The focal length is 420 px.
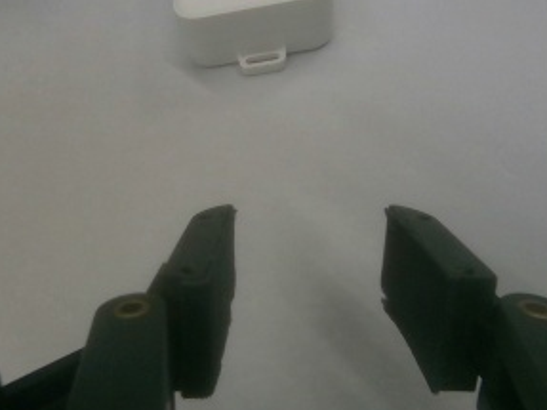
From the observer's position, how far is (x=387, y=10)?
0.680 feet

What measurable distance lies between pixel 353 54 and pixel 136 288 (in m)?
0.141

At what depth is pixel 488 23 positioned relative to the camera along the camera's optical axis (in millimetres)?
195

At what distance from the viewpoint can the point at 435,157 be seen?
0.534 ft

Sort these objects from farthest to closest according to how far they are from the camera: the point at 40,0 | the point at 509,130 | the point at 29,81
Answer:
1. the point at 40,0
2. the point at 29,81
3. the point at 509,130

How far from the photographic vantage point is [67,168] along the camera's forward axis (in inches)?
7.14

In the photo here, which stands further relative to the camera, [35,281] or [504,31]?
[504,31]

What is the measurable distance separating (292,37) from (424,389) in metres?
0.153

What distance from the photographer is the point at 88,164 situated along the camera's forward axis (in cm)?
18.1

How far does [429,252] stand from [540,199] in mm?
100

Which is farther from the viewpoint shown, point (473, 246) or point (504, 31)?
point (504, 31)

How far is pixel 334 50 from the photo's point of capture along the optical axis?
0.649 ft

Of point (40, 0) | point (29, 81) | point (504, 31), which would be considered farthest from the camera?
point (40, 0)

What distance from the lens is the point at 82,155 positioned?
18.4cm

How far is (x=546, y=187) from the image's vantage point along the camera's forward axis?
0.495ft

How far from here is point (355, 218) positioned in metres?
0.154

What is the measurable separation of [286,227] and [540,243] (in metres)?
0.088

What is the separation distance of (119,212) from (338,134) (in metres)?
0.095

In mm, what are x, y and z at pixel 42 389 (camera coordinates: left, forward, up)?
(35, 63, -28)

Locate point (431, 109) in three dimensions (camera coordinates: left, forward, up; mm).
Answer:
(-67, 174, 40)

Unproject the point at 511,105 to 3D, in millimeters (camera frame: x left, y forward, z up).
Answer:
(-98, 170, 41)

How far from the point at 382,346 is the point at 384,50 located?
0.440 feet
